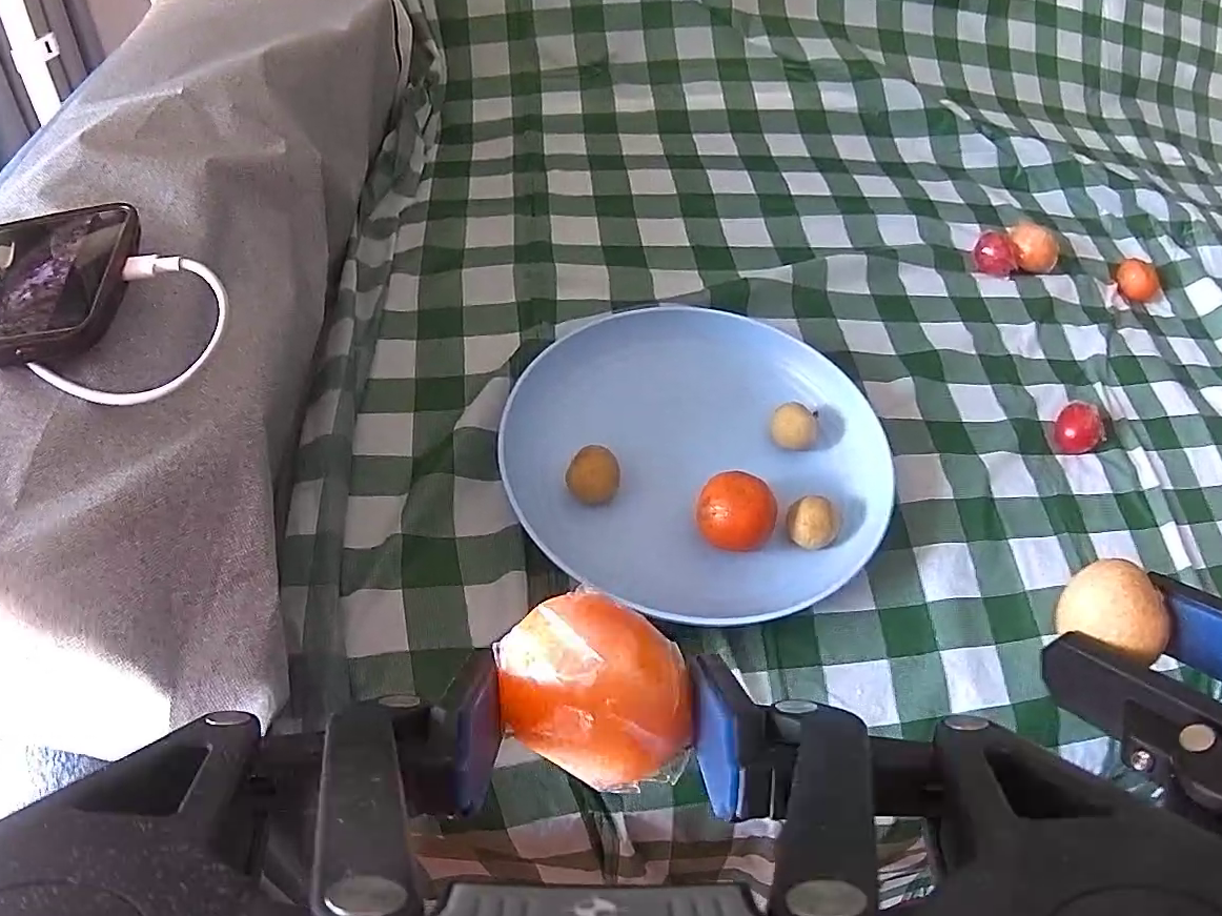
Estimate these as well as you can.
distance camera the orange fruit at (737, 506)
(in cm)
About 35.5 cm
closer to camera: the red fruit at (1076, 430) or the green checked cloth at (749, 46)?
The red fruit
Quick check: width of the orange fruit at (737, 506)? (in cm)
About 3.8 cm
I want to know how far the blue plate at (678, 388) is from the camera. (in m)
About 0.431 m
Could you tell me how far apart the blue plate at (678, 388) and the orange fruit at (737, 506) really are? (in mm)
About 100 mm
